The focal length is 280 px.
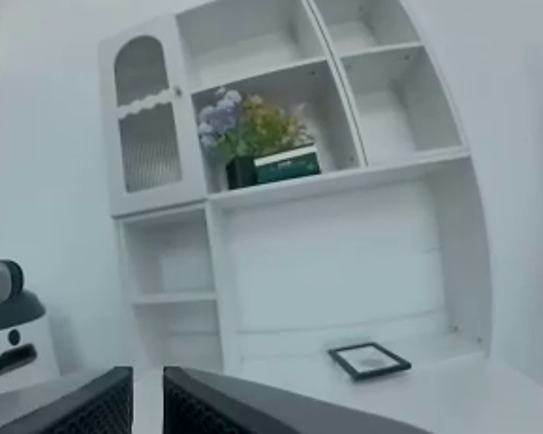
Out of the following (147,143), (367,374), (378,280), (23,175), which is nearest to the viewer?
(367,374)

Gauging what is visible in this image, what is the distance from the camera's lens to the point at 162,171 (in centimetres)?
74.2

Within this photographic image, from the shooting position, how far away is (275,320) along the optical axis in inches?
36.55

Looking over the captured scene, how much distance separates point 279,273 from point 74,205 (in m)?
0.871

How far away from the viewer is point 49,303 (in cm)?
95.9

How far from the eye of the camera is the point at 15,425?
42mm

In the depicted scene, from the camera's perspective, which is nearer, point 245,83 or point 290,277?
point 245,83

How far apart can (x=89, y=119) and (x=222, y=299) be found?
96.7 centimetres

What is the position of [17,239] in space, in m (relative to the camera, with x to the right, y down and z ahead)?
(-1.206, 0.112, 1.001)

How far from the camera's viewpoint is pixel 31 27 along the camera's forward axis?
1.134 meters

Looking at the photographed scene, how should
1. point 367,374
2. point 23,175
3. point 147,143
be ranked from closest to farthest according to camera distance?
point 367,374 < point 147,143 < point 23,175

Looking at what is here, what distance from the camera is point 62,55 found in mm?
1072

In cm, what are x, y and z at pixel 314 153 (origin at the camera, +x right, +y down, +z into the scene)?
(11.0, -15.6, 73.2)

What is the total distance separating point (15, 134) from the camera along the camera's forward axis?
106.1cm

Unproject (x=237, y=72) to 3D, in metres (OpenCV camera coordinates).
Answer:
(-0.099, -0.542, 1.018)

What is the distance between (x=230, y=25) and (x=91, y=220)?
92.8 centimetres

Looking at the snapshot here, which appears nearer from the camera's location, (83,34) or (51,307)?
(51,307)

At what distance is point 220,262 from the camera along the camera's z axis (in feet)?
2.410

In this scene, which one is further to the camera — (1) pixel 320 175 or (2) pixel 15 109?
(2) pixel 15 109

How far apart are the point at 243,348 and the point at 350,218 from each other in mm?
544

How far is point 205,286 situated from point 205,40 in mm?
902

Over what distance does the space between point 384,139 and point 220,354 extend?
34.89 inches

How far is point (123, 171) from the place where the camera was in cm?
74.2
